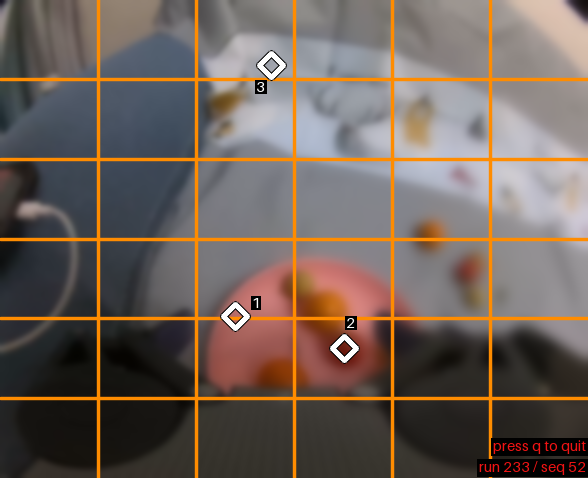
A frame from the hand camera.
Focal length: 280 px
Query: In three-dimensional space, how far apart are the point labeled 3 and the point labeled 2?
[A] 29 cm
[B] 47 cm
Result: B
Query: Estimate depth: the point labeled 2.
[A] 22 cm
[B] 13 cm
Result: A
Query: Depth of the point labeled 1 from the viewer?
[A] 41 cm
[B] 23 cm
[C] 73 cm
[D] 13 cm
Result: B
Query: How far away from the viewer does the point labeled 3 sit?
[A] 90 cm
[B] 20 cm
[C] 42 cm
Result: C
